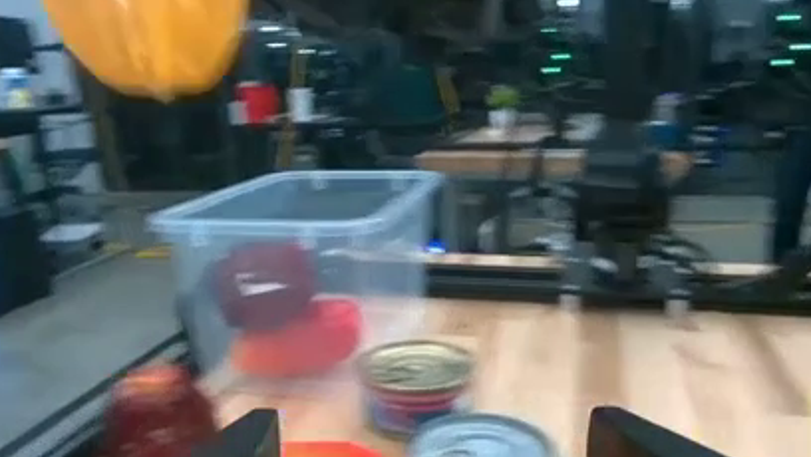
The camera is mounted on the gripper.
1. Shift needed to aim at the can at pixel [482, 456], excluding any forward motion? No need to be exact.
5 centimeters right / 15 centimeters down
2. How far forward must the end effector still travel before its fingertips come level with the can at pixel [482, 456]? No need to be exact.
About 23 centimeters
